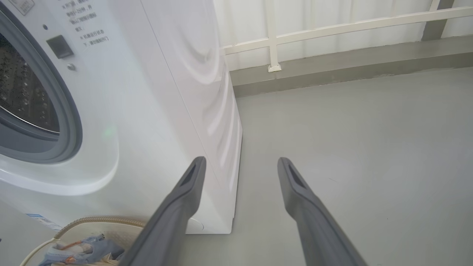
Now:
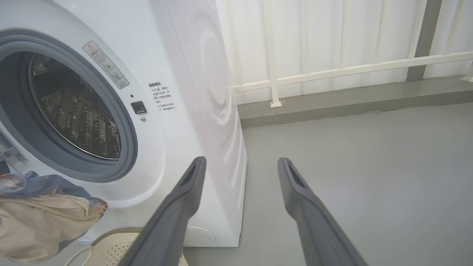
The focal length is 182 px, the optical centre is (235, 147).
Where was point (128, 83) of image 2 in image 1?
[33, 4]
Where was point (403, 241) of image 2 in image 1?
[426, 225]
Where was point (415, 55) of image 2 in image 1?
[438, 7]
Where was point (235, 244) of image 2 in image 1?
[227, 231]
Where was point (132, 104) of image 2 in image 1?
[49, 42]
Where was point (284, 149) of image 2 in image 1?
[284, 119]
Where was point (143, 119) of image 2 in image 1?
[72, 68]
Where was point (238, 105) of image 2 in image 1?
[231, 71]
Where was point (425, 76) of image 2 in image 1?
[444, 35]
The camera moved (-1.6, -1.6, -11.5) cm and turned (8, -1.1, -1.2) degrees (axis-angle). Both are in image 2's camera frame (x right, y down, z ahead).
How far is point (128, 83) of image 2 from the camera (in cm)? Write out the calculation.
Same point in image 1: (33, 4)
Lens distortion: too large to triangulate
Depth ≈ 30.4 cm
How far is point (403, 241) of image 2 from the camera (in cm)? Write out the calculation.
Same point in image 1: (426, 225)
Lens distortion: too large to triangulate
Depth ≈ 46.1 cm
